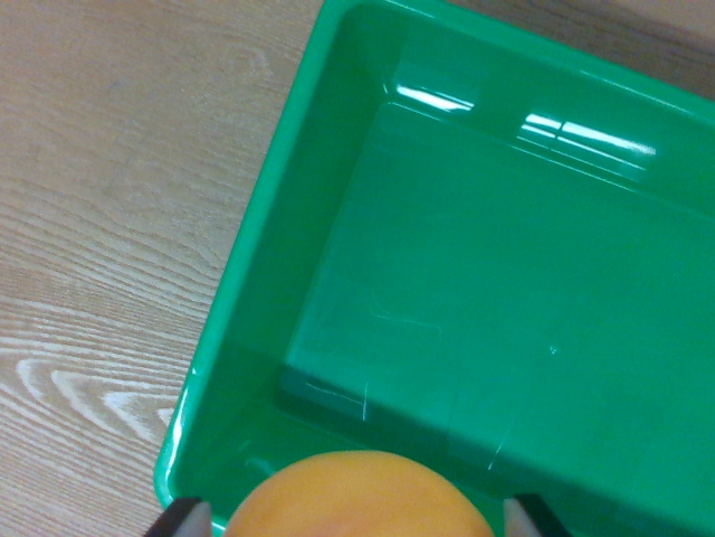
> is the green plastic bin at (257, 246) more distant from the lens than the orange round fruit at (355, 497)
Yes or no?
Yes.
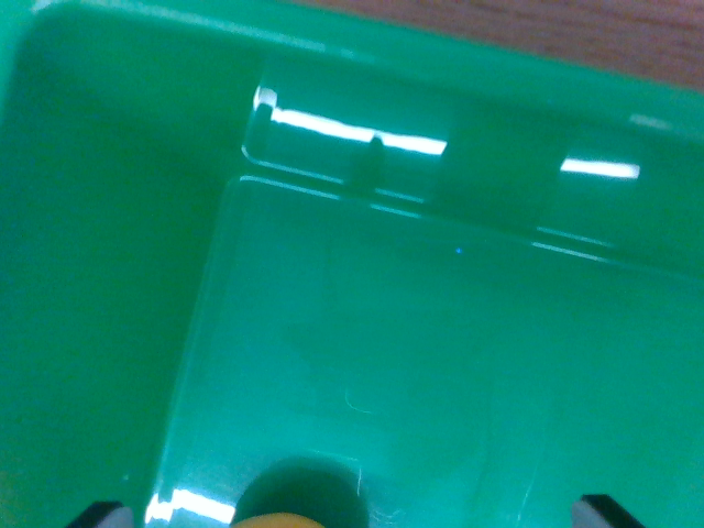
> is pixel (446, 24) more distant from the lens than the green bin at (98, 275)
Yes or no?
Yes.
